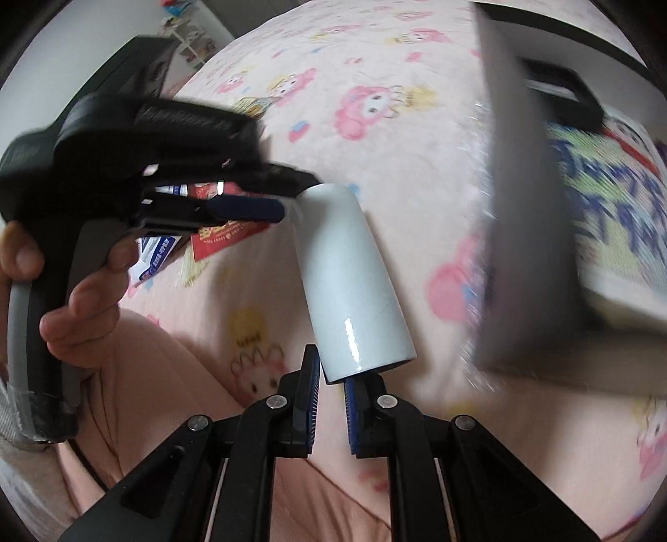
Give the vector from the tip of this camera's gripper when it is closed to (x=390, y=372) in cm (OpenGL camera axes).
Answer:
(3.2, -1.1, -0.3)

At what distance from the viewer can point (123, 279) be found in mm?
90

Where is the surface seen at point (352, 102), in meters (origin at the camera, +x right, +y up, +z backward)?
(0.021, 0.175, -0.201)

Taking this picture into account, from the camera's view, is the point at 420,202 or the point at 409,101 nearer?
the point at 420,202

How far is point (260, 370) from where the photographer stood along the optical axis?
0.559 feet

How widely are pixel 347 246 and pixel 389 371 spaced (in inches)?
2.82

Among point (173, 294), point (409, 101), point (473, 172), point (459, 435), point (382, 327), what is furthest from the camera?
point (173, 294)

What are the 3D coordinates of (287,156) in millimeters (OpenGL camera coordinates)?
(-39, 118, -213)

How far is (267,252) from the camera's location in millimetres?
188

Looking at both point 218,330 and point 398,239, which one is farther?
point 218,330

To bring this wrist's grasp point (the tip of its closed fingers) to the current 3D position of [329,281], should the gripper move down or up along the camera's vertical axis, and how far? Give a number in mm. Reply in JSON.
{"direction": "up", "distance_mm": 38}

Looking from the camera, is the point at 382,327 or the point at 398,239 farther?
the point at 398,239

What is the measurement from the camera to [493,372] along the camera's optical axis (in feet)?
0.358

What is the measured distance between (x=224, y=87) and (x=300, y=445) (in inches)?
22.94

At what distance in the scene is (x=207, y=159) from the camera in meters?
0.082

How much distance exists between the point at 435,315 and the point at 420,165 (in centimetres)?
9.9

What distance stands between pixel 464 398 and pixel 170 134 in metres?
0.173

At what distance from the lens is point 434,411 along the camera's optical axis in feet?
0.388

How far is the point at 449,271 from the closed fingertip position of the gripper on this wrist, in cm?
7.8

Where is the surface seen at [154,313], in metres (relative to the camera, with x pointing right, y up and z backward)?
(-0.192, -0.031, -0.232)

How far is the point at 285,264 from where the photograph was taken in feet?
0.586

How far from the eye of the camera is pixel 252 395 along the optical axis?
0.557 feet

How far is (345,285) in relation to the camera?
0.349 feet

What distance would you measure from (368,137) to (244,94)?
11.78 inches

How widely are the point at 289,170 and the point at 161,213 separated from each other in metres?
0.083

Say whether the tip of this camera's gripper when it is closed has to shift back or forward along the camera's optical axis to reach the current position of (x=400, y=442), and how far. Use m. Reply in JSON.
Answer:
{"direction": "back", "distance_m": 0.072}

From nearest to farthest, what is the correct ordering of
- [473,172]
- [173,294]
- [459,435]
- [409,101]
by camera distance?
[459,435] < [473,172] < [409,101] < [173,294]
